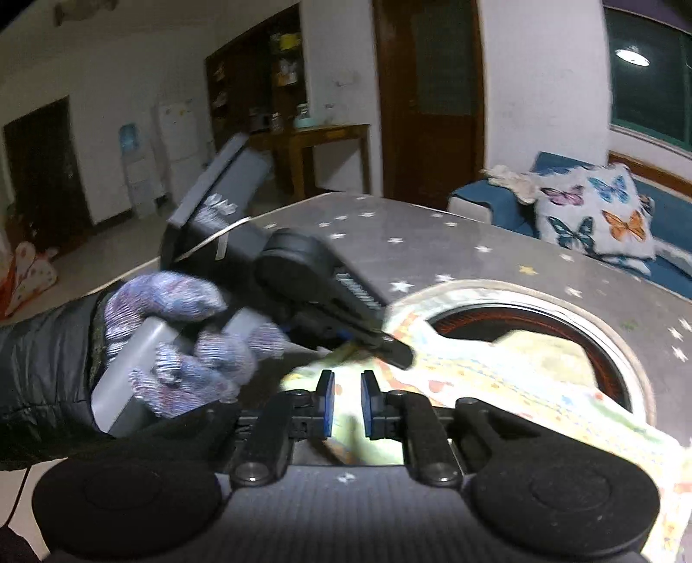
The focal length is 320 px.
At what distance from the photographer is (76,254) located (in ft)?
9.166

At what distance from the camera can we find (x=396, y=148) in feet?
7.385

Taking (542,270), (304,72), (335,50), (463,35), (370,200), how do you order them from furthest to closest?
(304,72), (335,50), (463,35), (370,200), (542,270)

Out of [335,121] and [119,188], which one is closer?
[335,121]

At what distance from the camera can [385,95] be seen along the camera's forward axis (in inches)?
78.90

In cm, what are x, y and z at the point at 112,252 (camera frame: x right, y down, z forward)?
(-236.3, -47.5, 262.4)

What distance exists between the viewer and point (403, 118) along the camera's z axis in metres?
2.158

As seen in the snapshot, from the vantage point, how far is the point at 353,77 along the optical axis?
6.896ft

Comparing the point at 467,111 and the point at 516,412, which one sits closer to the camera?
the point at 516,412

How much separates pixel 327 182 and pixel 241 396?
2852mm

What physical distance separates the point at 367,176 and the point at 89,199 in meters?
3.336

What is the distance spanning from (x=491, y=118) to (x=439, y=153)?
55.1 cm

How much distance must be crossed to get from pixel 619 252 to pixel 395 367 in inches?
53.21

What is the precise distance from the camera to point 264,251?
0.155 meters

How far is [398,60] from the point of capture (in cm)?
187.5

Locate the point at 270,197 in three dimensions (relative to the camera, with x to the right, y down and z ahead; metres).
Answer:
(-0.825, -1.120, 3.364)

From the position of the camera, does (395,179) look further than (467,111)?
Yes

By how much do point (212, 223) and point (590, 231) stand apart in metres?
1.430

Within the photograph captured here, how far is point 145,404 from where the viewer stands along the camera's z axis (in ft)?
0.402

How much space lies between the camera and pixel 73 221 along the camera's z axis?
9.251ft

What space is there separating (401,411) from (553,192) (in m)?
1.504

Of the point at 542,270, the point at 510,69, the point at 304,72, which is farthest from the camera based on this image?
the point at 304,72

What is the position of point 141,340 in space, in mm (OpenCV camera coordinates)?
(-101, 20, 136)
